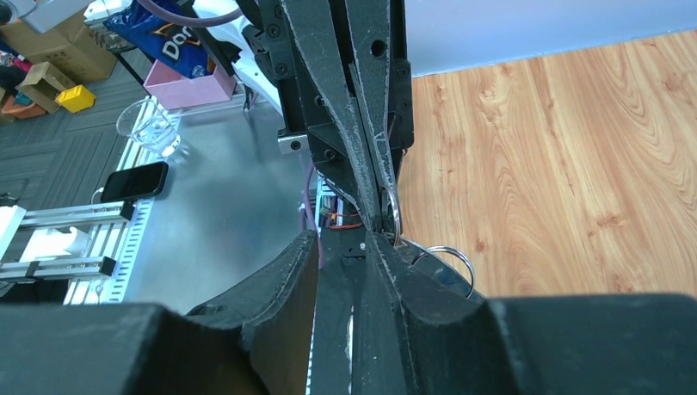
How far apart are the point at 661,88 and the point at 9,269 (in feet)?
3.83

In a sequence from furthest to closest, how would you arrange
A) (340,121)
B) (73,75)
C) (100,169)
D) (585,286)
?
(73,75)
(100,169)
(585,286)
(340,121)

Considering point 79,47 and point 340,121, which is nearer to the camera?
point 340,121

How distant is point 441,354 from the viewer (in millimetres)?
51

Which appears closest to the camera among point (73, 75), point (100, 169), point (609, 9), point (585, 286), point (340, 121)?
point (340, 121)

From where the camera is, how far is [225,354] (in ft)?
0.16

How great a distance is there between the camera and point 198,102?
0.81 meters

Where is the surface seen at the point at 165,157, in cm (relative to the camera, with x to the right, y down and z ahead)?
(-38.2, -8.5, 76.7)

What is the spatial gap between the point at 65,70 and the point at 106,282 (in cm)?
274.4

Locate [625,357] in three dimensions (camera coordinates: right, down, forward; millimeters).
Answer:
(23, 13, 31)

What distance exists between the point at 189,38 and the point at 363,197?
71.0 cm

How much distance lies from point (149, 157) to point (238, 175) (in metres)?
0.24

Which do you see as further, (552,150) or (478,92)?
(478,92)

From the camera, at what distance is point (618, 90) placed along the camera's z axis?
1.884 ft

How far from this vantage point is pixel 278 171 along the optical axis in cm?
67.2

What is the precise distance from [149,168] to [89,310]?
0.81 m

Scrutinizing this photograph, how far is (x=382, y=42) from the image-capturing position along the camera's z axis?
163 mm

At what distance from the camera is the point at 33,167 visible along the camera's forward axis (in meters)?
2.35

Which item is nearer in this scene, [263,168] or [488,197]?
[488,197]

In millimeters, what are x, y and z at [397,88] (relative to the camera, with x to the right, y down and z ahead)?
(26, -58, 194)

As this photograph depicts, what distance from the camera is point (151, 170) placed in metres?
0.74

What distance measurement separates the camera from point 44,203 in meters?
2.14

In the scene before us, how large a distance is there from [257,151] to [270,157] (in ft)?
0.12
